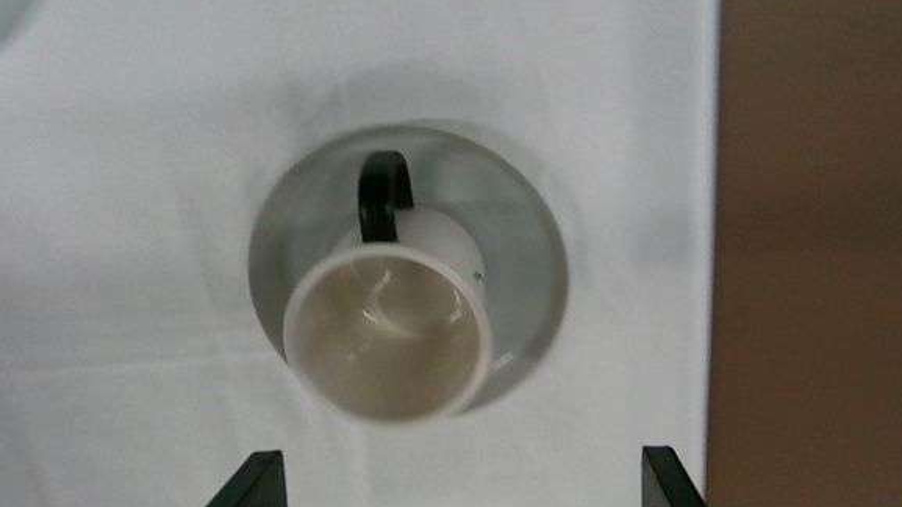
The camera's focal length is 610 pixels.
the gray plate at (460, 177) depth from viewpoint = 0.337 meters.
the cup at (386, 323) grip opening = 0.085 meters.
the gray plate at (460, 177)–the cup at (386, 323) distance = 0.101 meters.
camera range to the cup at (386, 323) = 0.366 meters.
